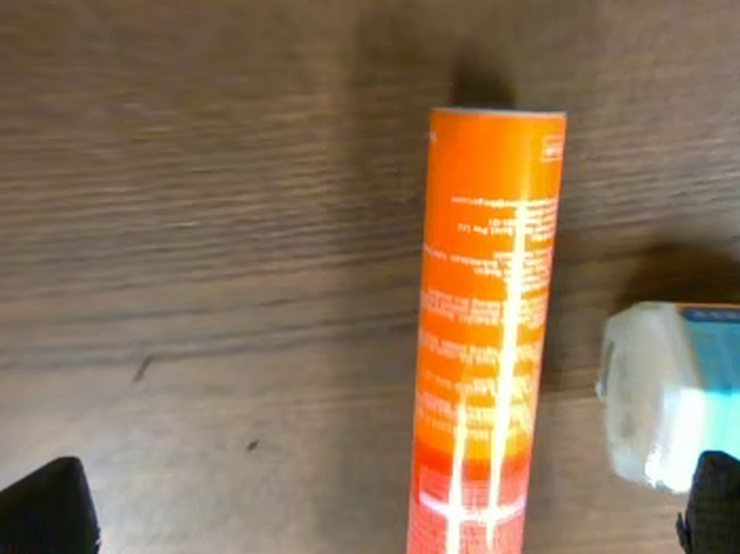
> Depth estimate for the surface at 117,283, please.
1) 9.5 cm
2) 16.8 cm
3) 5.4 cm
2
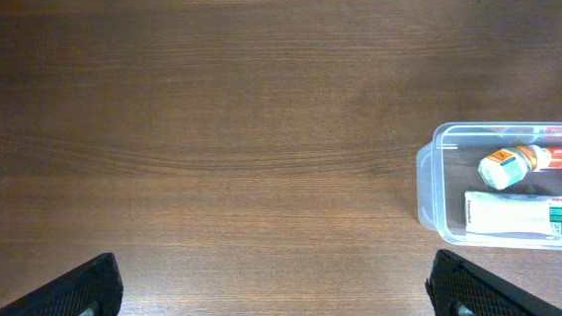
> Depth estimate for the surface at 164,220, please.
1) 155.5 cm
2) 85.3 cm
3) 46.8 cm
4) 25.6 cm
3
